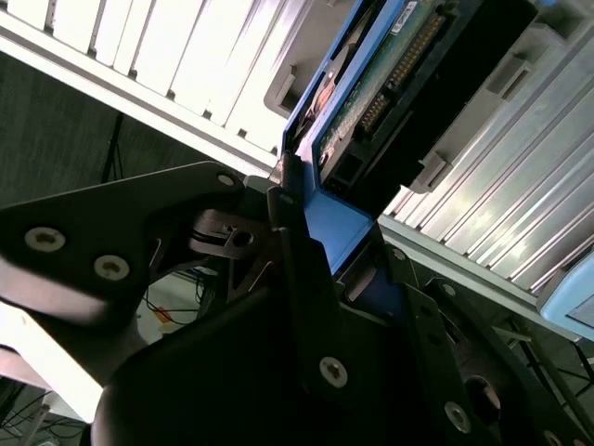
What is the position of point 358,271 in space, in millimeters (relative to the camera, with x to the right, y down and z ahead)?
(22, 18, 130)

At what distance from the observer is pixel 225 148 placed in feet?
1.304

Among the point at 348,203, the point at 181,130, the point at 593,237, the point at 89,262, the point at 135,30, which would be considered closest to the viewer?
the point at 89,262

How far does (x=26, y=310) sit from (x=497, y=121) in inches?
16.60

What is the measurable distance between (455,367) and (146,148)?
4.175 ft

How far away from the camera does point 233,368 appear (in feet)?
0.207

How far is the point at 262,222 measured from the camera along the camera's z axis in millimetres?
109

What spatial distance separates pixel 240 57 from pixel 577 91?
33.4 centimetres

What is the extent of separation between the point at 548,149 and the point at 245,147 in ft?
1.069

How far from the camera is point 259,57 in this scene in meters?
0.347

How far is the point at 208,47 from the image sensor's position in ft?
1.124

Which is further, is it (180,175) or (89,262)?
(180,175)

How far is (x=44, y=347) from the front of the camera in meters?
0.065

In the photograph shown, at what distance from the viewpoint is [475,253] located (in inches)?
18.21

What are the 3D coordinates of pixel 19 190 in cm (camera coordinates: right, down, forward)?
(-100.6, -11.4, 132.5)

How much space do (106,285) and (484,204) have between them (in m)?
0.444

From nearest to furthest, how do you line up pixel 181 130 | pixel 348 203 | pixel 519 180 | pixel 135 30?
1. pixel 348 203
2. pixel 135 30
3. pixel 181 130
4. pixel 519 180

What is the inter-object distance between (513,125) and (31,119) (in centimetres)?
136.5

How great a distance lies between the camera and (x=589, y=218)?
1.436ft

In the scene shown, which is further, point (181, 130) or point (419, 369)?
point (181, 130)

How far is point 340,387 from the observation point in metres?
0.063

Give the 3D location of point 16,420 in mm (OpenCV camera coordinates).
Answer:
(-1443, 1028, 1880)

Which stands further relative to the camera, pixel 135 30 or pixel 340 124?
pixel 135 30
